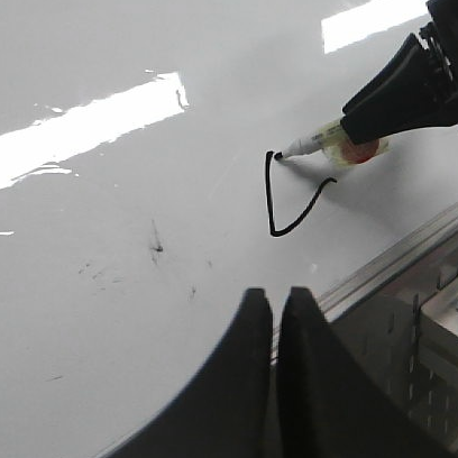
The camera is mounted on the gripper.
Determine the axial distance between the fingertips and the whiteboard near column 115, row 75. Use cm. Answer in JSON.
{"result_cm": 28.7}
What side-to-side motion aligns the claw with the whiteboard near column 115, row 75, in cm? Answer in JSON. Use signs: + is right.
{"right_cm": -10.8}
